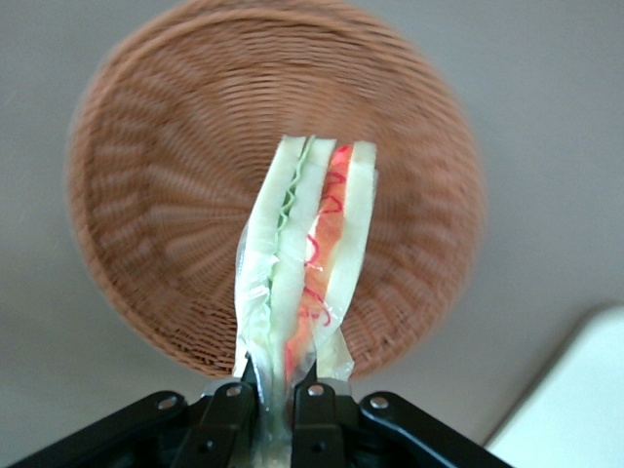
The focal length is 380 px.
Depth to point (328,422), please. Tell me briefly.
Looks like 9.7 cm.

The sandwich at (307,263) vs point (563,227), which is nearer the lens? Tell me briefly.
Should be the sandwich at (307,263).

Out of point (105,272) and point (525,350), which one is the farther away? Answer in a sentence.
Point (525,350) sits farther back.

